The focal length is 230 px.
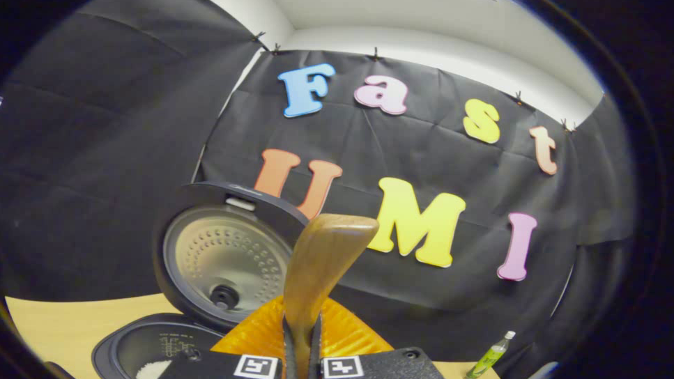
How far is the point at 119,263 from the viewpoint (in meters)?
0.56

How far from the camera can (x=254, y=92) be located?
0.88 m

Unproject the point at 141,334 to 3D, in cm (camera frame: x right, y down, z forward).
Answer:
(-23.9, 20.8, 14.0)

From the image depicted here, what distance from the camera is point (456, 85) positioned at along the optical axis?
934 millimetres

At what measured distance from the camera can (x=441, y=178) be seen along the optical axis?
2.673ft

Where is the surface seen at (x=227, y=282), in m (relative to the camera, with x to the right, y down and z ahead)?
(-0.142, 0.140, 0.248)

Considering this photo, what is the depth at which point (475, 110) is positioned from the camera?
34.74 inches

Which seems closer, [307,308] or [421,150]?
[307,308]

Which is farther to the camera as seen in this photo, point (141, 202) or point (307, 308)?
point (141, 202)

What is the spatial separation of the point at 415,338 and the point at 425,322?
76 millimetres

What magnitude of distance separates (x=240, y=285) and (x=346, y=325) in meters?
0.21

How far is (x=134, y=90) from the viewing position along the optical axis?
55.3 cm

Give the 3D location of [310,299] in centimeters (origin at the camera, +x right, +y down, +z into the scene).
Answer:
(-1.1, 5.8, 9.2)

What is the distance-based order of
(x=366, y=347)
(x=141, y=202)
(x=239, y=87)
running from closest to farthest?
(x=366, y=347), (x=141, y=202), (x=239, y=87)

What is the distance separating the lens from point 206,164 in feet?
2.56

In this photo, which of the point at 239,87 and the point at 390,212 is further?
the point at 239,87

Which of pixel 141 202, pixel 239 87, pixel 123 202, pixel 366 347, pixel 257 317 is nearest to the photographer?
pixel 366 347

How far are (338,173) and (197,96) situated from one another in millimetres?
787

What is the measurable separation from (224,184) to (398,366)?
0.23m

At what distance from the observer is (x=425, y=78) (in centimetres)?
94.5

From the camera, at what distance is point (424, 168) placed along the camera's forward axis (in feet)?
2.71

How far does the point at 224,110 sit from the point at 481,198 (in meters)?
1.16

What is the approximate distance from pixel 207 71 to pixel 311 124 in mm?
671
